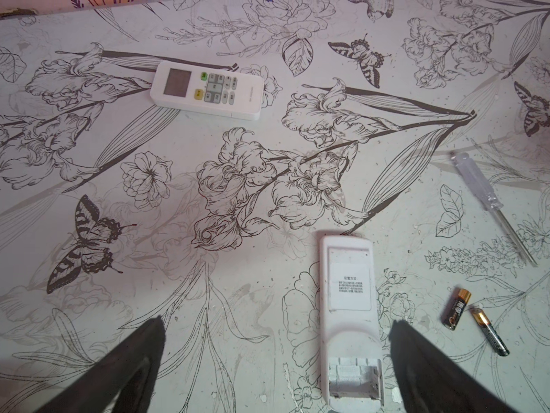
What's the depth of the surface at x=213, y=376 in this frame? -> 0.215 meters
Distance, the surface at x=331, y=354 to the surface at x=146, y=161? -> 0.267 meters
The surface at x=146, y=161 and the surface at x=331, y=354: which one is nearer to the camera? -> the surface at x=331, y=354
From the camera's viewpoint, is the surface at x=301, y=99 closer in than the surface at x=55, y=371? Return a boolean. -> false
Please tell me the depth of the surface at x=549, y=392 as seen from the camera. -> 0.238 meters
please estimate depth for the surface at x=251, y=179 -> 0.271 meters
Not the pixel distance, the real one: how far is the surface at x=301, y=99 from the surface at x=251, y=179? -> 0.127 meters
What is the true 3D distance from the surface at x=549, y=392 to the surface at x=55, y=371? -> 0.472 meters
